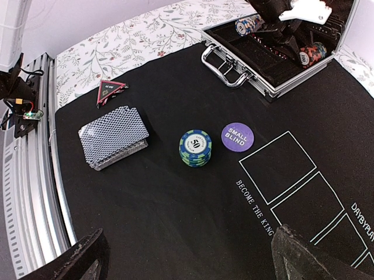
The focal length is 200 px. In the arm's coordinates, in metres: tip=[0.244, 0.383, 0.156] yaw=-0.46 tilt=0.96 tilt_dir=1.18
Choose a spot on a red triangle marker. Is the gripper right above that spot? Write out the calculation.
Red triangle marker: at (110, 92)
Going straight down, the gripper lands at: (201, 240)
Error right in the image ≈ -0.153 m
Error up in the image ≈ 0.239 m
Image right, in the arm's axes = (cos(yaw), sin(yaw)) = (cos(-0.46), sin(-0.46)) = (0.896, -0.444)
Image up, in the arm's axes = (-sin(yaw), cos(yaw)) = (0.444, 0.896)
Move = error right × image right + error up × image up = -0.153 × (0.896, -0.444) + 0.239 × (0.444, 0.896) = (-0.031, 0.282) m
Target = tip + move = (0.244, 0.383) + (-0.031, 0.282) = (0.213, 0.665) m
Length of the move = √((-0.031)² + 0.282²) = 0.284 m
Lined up (within 0.02 m)? 0.284 ≥ 0.02, so no
